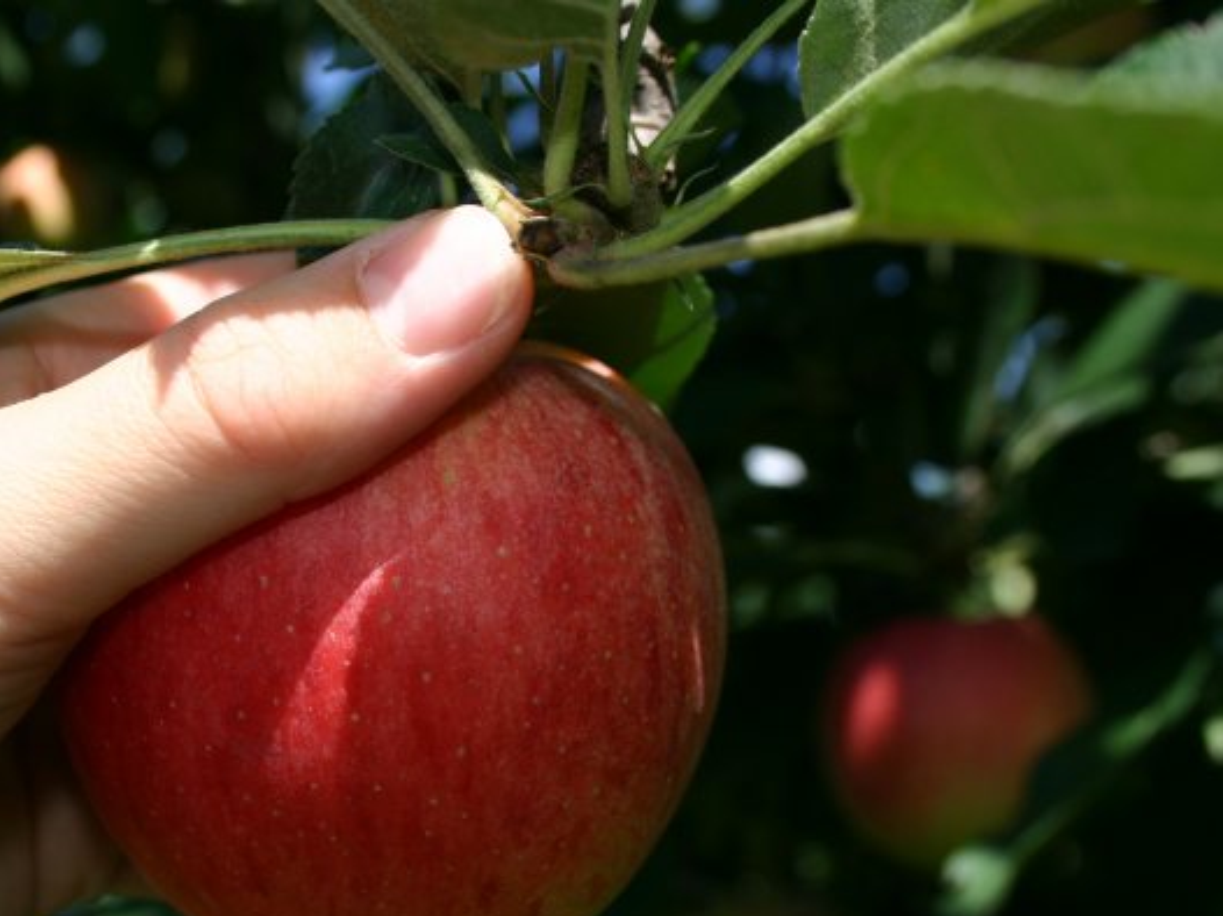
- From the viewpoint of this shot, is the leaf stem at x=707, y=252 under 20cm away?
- no
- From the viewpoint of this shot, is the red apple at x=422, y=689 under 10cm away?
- no
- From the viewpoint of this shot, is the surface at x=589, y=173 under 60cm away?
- yes
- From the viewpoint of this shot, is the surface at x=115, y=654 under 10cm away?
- no
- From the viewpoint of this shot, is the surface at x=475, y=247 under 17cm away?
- no
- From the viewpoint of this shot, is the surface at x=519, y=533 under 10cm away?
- no
